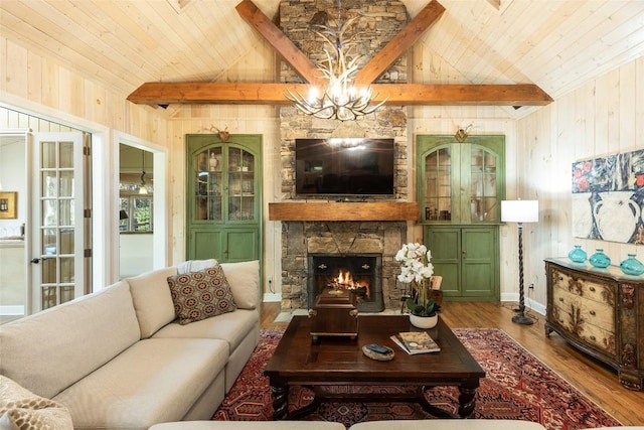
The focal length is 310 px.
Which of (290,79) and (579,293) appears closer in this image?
(579,293)

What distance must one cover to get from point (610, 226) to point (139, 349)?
170 inches

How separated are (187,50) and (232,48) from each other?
846 mm

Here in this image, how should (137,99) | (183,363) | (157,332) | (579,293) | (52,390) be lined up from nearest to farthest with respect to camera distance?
(52,390)
(183,363)
(157,332)
(579,293)
(137,99)

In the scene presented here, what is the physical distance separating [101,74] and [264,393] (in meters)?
3.59

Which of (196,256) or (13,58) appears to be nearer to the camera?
(13,58)

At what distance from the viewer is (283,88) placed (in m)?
3.91

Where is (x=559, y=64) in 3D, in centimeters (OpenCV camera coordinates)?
(265, -167, 340)

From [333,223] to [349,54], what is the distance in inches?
96.2

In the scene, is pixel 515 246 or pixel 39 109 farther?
pixel 515 246

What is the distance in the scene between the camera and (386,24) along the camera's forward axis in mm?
4383

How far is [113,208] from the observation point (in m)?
3.62

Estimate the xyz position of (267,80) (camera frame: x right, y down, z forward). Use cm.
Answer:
(-88, -215, 488)

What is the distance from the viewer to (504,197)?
4770 millimetres

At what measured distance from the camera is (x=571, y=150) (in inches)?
145

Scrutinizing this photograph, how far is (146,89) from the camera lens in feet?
12.6

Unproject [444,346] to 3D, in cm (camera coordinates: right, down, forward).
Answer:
(82, 88, 204)

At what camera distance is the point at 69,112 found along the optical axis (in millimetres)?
2998

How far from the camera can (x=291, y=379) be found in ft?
5.70

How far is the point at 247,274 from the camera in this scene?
9.61 ft

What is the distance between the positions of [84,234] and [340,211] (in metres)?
3.00

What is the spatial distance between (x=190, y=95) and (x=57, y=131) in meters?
1.52

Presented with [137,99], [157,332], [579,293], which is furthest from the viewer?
[137,99]
